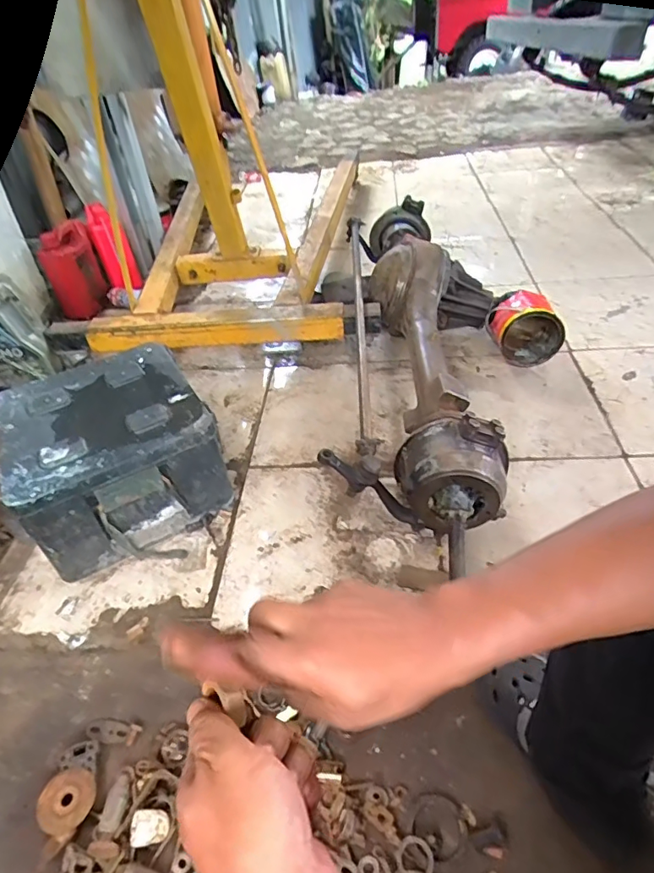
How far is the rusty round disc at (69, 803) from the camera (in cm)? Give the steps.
Opposite edges: (89, 770), (45, 834)
Real size ≈ 10.3 cm
Size in pixels = √((89 - 45)² + (834 - 770)²) = 78 px
Focal length ≈ 510 px
Distance from the camera = focal length × real size / size in pixels = 510 × 10.3 / 78 = 67.3 cm
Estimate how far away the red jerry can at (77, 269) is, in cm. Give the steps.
Opposite edges: (55, 227), (91, 319)
Real size ≈ 30.1 cm
Size in pixels = √((91 - 55)² + (319 - 227)²) = 99 px
Distance from the camera = focal length × real size / size in pixels = 510 × 30.1 / 99 = 155.1 cm
